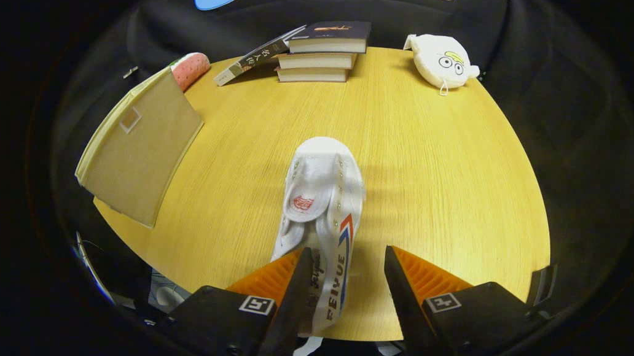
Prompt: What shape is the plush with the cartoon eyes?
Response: It's rounded, like a squat ball, with small bits sticking out at the sides.

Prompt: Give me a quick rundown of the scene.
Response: A light wood-grain table fills most of the view, with a white shoe in the middle. Books, a white plush with a face, a red watermelon-patterned item and a tan bag or box-like item sit around the far and left edges. Two gripper fingers with orange inner faces reach in from the bottom.

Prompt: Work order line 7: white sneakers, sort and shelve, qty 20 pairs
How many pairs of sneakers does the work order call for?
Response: 20 pairs

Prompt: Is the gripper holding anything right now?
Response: It doesn't look like it; the fingers are open with the shoe close to the left one, but nothing is clamped between them.

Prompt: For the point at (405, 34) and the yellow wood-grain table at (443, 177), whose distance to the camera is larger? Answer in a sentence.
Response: Looking at the point at (405, 34) and the yellow wood-grain table at (443, 177), the one further back is the point at (405, 34).

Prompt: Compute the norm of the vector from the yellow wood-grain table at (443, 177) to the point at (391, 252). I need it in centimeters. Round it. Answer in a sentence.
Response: The distance separating the yellow wood-grain table at (443, 177) and the point at (391, 252) is roughly 17 cm.

